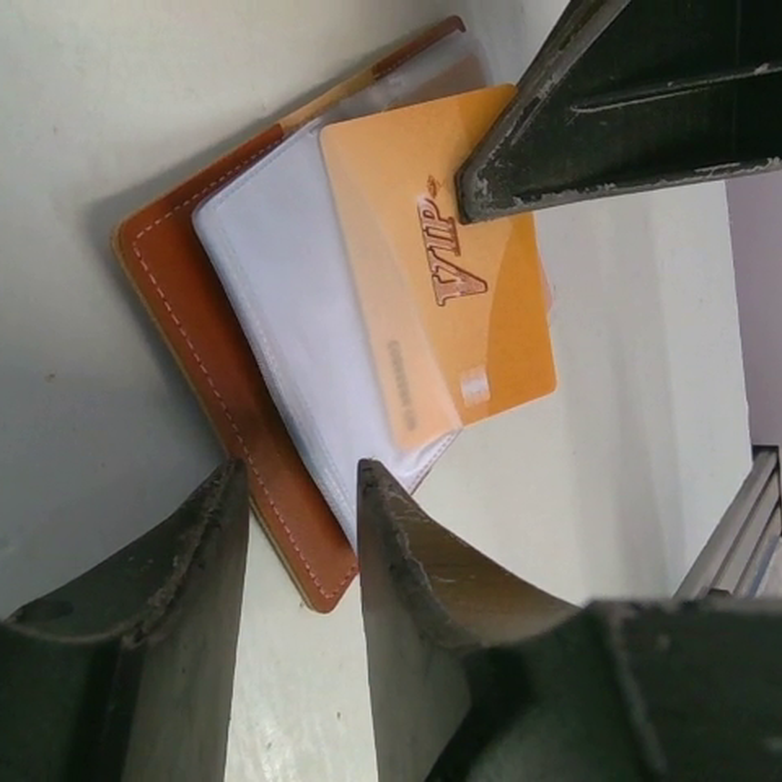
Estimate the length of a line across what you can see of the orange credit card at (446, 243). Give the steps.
Real size ≈ 8.5 cm
Edge pixels: (416, 107), (484, 417)
Apparent size = sqrt((484 - 416)^2 + (417 - 107)^2) = 317 px
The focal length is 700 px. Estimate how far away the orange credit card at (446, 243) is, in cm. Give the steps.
Depth = focal length * real size / apparent size = 700 * 8.5 / 317 = 18.8 cm
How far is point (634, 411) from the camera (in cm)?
33.9
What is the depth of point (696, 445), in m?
0.416
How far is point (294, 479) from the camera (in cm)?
16.1
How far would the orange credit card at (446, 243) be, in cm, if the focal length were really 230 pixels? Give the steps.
Depth = focal length * real size / apparent size = 230 * 8.5 / 317 = 6.2 cm
